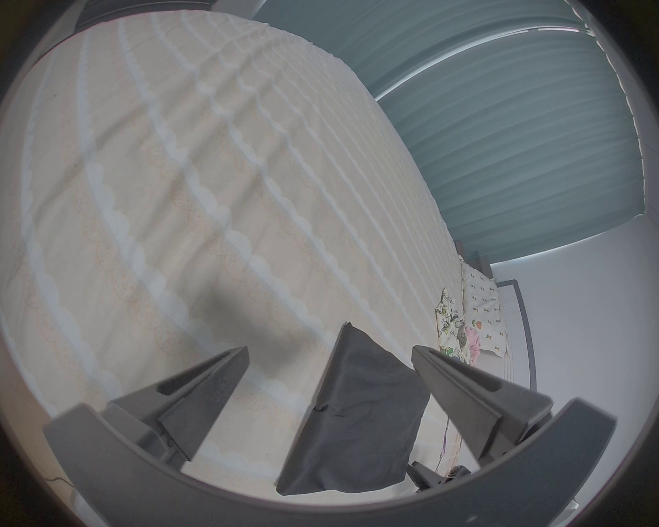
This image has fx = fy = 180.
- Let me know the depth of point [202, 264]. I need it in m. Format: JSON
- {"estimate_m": 0.122}
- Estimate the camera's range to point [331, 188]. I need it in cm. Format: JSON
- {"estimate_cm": 26.4}
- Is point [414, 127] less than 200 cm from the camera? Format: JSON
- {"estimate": true}
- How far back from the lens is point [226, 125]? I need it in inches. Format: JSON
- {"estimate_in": 6.1}
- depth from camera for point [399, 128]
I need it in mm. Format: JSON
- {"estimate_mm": 1100}
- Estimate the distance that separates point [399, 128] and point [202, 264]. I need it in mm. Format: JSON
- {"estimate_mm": 1559}
